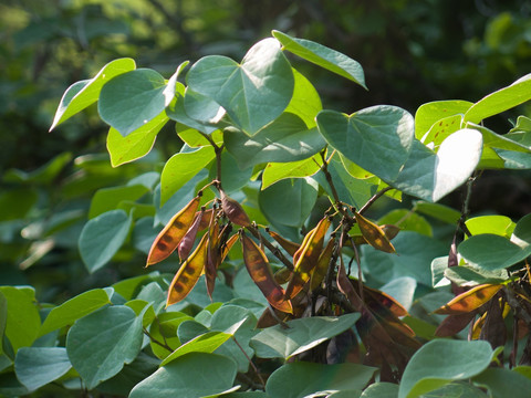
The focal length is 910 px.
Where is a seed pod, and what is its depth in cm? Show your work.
Position in the image: (263, 274)
Opposite edges: (240, 230), (289, 313)
Size in pixels = sqrt((289 - 240)^2 + (313 - 230)^2) = 96 px
True size: about 7.0 cm
Distance = focal length * true size / size in pixels = 910 * 7.0 / 96 = 66.4 cm
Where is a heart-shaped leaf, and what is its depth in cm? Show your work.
Position in the image: (300, 335)
Opposite edges: (254, 348), (358, 317)
Size in pixels = sqrt((358 - 254)^2 + (348 - 317)^2) = 109 px
True size: about 7.7 cm
Distance = focal length * true size / size in pixels = 910 * 7.7 / 109 = 64.3 cm
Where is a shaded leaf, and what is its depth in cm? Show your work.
Position in the image: (323, 56)
Opposite edges: (271, 32), (364, 76)
Size in pixels = sqrt((364 - 271)^2 + (76 - 32)^2) = 103 px
True size: about 7.0 cm
Distance = focal length * true size / size in pixels = 910 * 7.0 / 103 = 61.8 cm
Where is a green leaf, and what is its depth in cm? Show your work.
Position in the image: (247, 84)
Opposite edges: (187, 80), (292, 87)
Size in pixels = sqrt((292 - 187)^2 + (87 - 80)^2) = 105 px
True size: about 7.0 cm
Distance = focal length * true size / size in pixels = 910 * 7.0 / 105 = 60.7 cm
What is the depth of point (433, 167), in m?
0.599
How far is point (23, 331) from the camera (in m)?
0.842
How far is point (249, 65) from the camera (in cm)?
62.0
